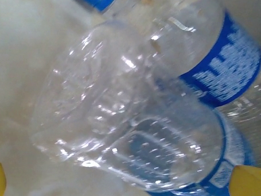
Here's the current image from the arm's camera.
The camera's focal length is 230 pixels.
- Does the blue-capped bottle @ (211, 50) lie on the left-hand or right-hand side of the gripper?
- right
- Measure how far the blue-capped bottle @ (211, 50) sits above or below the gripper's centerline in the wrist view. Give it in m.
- 0.040 m up
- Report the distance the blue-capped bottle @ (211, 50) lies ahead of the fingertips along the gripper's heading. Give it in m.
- 0.046 m
